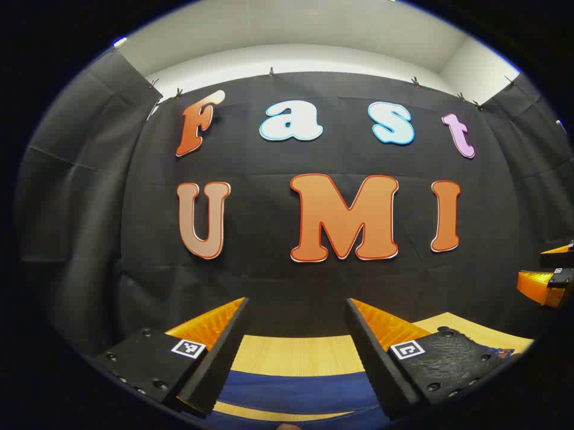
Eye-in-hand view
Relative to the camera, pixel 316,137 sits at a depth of 0.648 m.
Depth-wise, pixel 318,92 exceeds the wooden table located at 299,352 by 0.123 m.
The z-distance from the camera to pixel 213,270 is 0.661 m.
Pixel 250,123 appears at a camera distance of 0.674 m.
